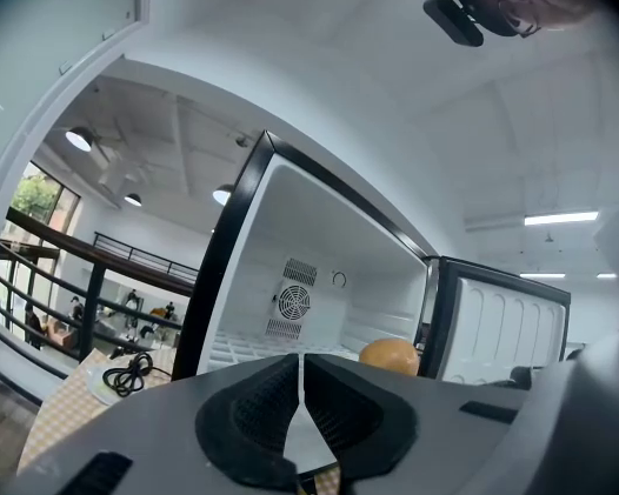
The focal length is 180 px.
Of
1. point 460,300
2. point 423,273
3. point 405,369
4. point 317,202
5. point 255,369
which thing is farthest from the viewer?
point 423,273

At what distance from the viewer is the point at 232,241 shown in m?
0.154

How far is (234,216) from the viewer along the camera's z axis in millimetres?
157

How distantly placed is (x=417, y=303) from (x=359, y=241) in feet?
0.614

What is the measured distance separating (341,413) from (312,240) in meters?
0.356

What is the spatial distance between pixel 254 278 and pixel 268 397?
31.2 cm

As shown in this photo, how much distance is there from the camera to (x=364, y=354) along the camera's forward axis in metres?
0.195

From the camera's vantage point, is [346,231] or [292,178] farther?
[346,231]

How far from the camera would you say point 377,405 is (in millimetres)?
48

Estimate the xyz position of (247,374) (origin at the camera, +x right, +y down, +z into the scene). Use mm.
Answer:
(-29, 60, 69)

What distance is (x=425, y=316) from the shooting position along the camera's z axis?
0.335 m

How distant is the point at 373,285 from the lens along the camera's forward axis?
0.451 m

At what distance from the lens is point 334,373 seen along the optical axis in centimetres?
7.5

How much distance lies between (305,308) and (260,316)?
11.5 centimetres

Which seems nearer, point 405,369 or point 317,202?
point 405,369

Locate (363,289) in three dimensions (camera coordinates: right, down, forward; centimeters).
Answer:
(14.9, 11.5, 47.2)

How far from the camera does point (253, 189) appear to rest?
0.556 ft

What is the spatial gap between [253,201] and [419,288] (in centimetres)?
37.1

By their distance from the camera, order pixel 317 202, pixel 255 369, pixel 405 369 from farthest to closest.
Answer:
pixel 317 202 → pixel 405 369 → pixel 255 369

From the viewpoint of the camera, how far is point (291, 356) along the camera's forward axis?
9.3 centimetres

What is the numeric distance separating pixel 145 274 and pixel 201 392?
987 millimetres

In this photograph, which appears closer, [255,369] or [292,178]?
[255,369]

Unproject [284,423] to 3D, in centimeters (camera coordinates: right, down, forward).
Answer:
(-1.3, 10.2, 7.3)
